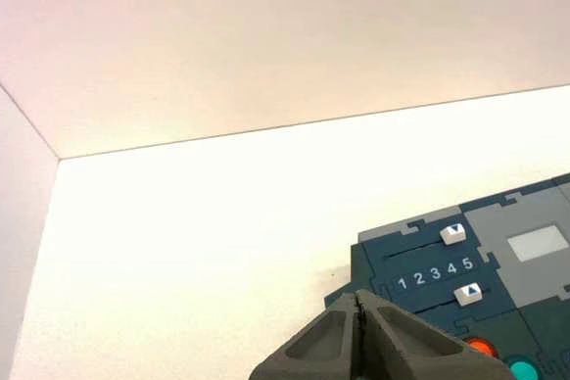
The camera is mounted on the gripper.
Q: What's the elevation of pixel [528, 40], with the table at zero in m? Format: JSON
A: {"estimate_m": 0.082}
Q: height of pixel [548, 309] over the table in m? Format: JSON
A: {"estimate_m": 0.088}
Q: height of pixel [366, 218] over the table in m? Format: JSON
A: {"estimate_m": 0.000}
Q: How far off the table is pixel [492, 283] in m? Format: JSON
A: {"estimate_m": 0.088}
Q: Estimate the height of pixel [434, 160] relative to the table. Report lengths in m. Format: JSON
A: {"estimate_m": 0.000}
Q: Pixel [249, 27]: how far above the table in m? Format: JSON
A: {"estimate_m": 0.149}
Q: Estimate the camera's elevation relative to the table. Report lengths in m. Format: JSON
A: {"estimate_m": 0.418}
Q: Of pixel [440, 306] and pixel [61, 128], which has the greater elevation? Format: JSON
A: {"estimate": "pixel [440, 306]"}
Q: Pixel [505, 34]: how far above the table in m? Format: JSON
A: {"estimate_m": 0.096}
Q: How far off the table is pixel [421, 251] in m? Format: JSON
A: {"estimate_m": 0.088}
